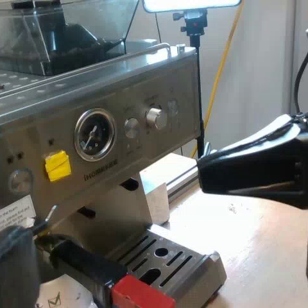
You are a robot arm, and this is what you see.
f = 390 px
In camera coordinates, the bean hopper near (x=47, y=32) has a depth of 338mm.
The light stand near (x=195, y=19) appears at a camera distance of 946mm.
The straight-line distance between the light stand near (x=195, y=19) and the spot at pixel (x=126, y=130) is 673mm.
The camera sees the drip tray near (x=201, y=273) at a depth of 491mm.
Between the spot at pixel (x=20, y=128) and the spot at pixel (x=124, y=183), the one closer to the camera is the spot at pixel (x=20, y=128).
